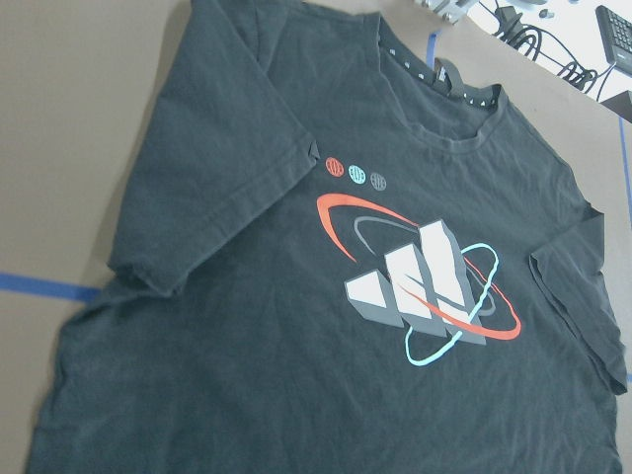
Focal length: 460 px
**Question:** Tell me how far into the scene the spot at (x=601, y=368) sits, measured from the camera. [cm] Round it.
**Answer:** Measured from the camera, the spot at (x=601, y=368) is 51 centimetres away.

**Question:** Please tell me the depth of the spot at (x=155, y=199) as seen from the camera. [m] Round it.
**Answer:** Looking through the camera, the spot at (x=155, y=199) is about 0.31 metres away.

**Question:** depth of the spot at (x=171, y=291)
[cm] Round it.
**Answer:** The spot at (x=171, y=291) appears at a camera distance of 28 centimetres.

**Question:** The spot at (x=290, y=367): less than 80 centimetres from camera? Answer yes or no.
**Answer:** Yes

